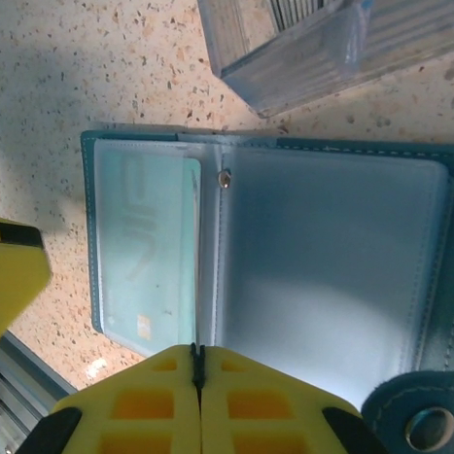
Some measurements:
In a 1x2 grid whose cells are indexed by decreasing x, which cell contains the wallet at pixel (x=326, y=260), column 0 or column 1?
column 0
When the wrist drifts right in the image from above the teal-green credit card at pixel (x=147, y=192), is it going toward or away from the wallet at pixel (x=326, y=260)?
toward
